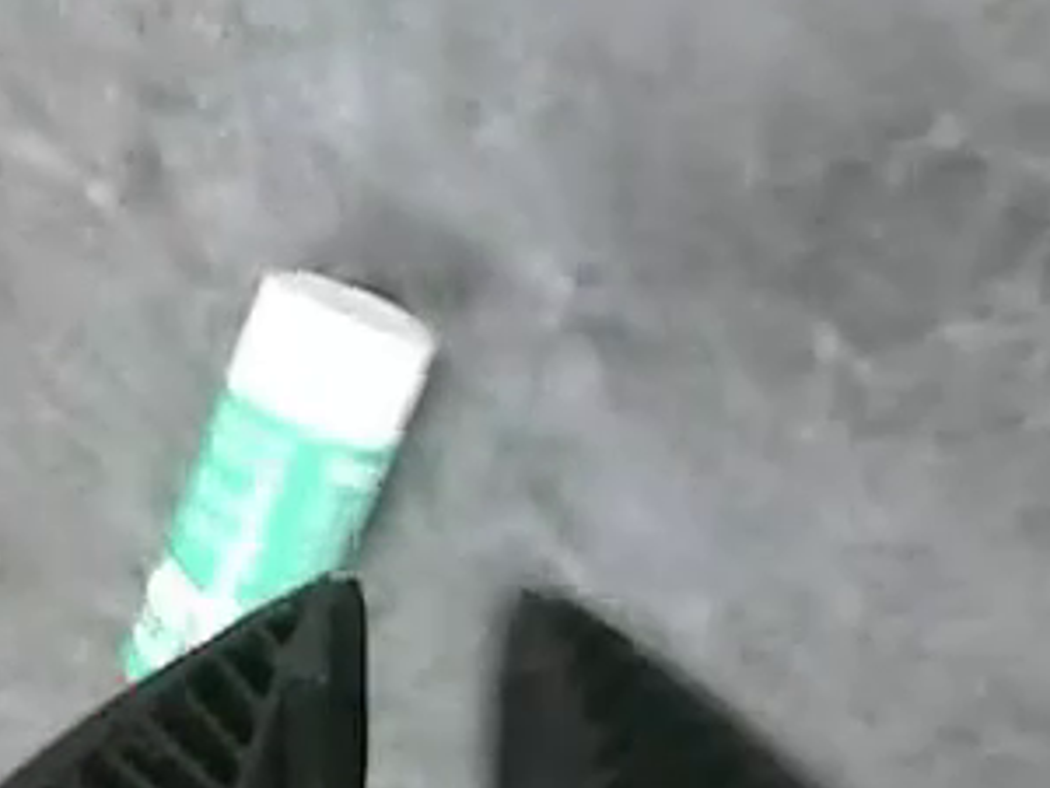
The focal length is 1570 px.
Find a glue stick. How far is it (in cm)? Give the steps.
Location: (285, 457)
Opposite edges: (193, 463), (367, 528)
Apparent span = sqrt((367 - 193)**2 + (528 - 463)**2) = 186 px
Physical span ~ 2.1 cm
Depth = focal length * physical span / apparent span = 1570 * 2.1 / 186 = 17.7 cm
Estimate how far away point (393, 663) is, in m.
0.188
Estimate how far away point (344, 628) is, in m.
0.124
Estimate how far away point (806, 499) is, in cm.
18.2
